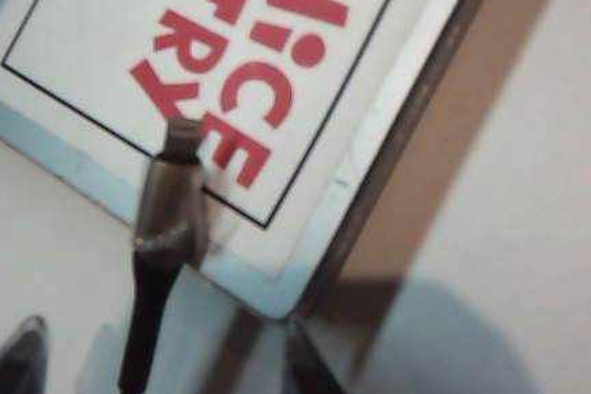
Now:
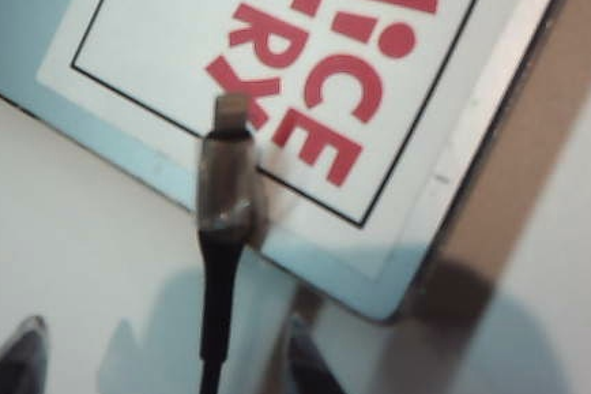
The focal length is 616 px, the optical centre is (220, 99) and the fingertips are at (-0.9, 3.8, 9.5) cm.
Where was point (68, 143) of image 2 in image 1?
[1, 143]
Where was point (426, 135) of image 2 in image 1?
[330, 141]
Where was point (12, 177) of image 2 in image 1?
out of view
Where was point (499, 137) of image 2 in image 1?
[404, 140]
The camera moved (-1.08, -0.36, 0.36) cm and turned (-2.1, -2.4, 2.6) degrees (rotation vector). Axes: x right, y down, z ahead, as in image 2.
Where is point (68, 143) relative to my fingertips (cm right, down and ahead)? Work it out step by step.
Same point in image 1: (1, 143)
Lens distortion: small
Without the rotation = (1, 143) rotated by (2.1, 2.4, -2.6) degrees = (32, 129)
Shift in x = 32 - 68 = -36 px
Pixels from centre = 32 - 220 = -188 px
Depth = (focal length × move right - pixels from centre × move ahead) / shift = (616 × (-1.08) - (-188) × 0.36) / (-36) = (-665.28 - (-67.68)) / (-36) = -597.6 / (-36) = 16.6 cm
Right of the camera = (x - centre x) × depth / focal length = (68 - 220) × 16.6 / 616 = -4.1 cm
Down from the camera = (y - centre y) × depth / focal length = (143 - 99) × 16.6 / 616 = 1.2 cm
From the fingertips = (right, down, depth) - fingertips = (-4.1, 1.2, 16.6) - (-0.9, 3.8, 9.5) = (-3.2, -2.6, 7.1) cm
Between the fingers? no
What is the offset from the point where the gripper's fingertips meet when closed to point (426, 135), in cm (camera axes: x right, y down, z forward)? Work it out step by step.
Same point in image 1: (330, 141)
Lens distortion: small
Without the rotation = (330, 141) rotated by (2.1, 2.4, -2.6) degrees = (358, 113)
Shift in x = 358 - 426 = -68 px
Pixels from centre = 358 - 220 = 138 px
Depth = (focal length × move right - pixels from centre × move ahead) / shift = (616 × (-1.08) - 138 × 0.36) / (-68) = (-665.28 - 49.68) / (-68) = -714.96 / (-68) = 10.5 cm
Right of the camera = (x - centre x) × depth / focal length = (426 - 220) × 10.5 / 616 = 3.5 cm
Down from the camera = (y - centre y) × depth / focal length = (135 - 99) × 10.5 / 616 = 0.6 cm
From the fingertips = (right, down, depth) - fingertips = (3.5, 0.6, 10.5) - (-0.9, 3.8, 9.5) = (4.4, -3.2, 1.0) cm
Between the fingers? no
